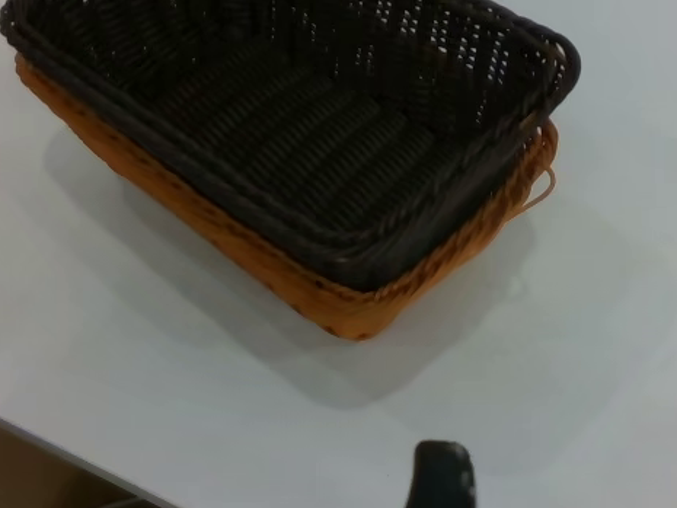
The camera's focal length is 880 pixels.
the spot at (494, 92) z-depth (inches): 21.4
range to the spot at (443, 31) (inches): 21.7
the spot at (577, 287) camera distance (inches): 22.3
